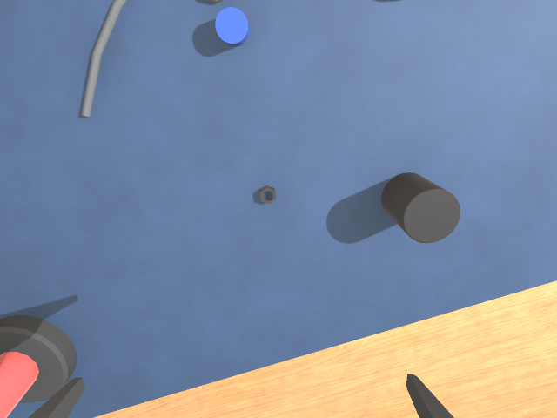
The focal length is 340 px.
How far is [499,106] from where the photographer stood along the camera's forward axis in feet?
0.913

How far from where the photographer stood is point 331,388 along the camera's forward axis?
1.381 meters

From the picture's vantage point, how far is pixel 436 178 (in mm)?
297

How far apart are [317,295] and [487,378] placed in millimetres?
1465

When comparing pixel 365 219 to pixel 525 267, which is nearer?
pixel 365 219

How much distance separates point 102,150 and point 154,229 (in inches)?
3.04

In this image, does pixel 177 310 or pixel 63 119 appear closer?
pixel 63 119

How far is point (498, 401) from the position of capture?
4.722 ft

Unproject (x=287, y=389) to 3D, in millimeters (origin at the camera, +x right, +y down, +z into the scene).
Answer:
(36, 720, 1374)

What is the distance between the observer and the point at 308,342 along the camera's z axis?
0.350 metres

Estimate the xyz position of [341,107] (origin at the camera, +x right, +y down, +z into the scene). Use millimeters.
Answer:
(50, -81, 274)

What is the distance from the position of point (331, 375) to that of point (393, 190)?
1.277 meters

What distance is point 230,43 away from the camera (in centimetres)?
23.8

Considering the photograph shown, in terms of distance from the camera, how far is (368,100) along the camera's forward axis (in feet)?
0.896

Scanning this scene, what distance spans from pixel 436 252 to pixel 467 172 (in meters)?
0.078

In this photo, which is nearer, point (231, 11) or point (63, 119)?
point (231, 11)

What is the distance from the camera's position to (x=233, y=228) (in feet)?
1.001
